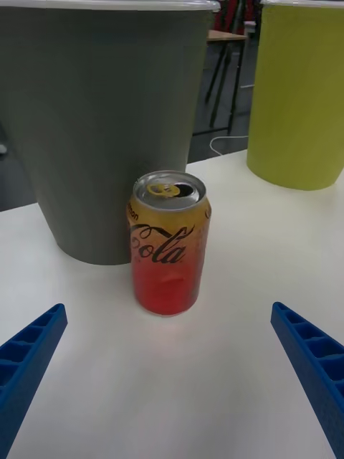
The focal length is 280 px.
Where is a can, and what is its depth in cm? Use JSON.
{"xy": [168, 224], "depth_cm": 19.2}
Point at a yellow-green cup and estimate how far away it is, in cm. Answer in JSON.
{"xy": [297, 125], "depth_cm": 38.2}
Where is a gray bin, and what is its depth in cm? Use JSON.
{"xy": [82, 109], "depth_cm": 18.8}
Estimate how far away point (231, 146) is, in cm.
235.5
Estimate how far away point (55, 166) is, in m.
0.23
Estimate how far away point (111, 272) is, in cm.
30.3
